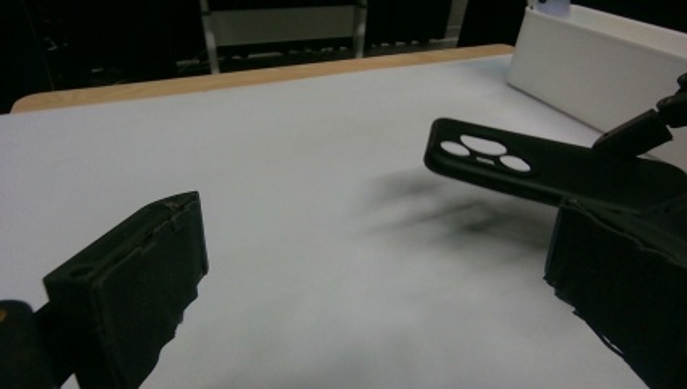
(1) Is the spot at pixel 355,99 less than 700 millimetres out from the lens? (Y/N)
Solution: Y
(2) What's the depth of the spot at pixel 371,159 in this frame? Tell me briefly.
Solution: Estimated at 324 millimetres.
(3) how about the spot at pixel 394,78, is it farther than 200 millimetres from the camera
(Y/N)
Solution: Y
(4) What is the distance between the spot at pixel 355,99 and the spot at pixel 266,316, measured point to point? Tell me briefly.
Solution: Just about 292 millimetres.
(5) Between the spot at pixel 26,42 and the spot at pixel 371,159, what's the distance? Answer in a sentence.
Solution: My estimate is 1302 millimetres.
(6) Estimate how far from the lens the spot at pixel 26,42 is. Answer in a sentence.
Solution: It's about 1060 millimetres away.
